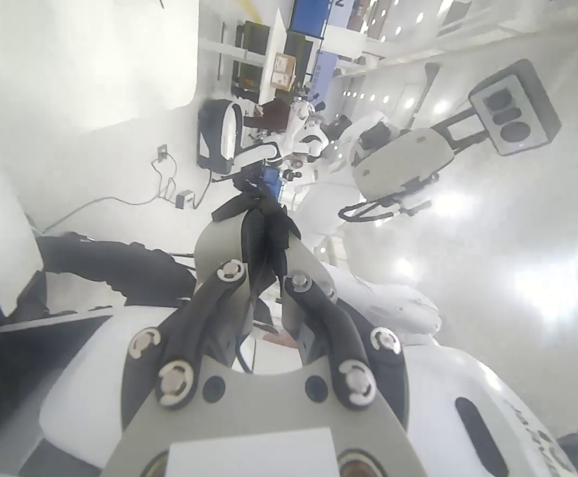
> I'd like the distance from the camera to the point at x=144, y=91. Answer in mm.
Its depth is about 336 mm.
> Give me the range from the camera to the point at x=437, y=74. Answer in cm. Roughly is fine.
Maybe 513 cm.
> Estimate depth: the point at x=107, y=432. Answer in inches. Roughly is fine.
I'd say 9 in.
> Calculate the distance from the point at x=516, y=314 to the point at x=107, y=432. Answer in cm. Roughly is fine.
About 471 cm, straight-line.
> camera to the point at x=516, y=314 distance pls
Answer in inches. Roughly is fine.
That's 141 in.
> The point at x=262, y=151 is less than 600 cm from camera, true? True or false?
True
